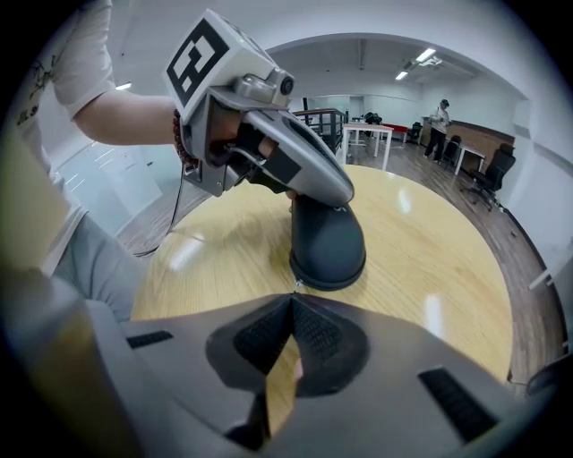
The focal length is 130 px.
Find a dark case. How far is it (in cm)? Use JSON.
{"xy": [329, 246], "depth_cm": 11.8}
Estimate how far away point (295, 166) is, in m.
0.109
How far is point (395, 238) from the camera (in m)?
0.157
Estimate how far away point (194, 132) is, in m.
0.093
